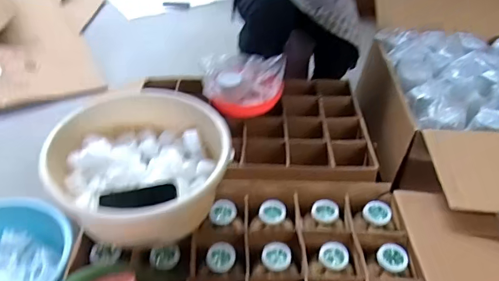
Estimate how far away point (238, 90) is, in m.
1.193
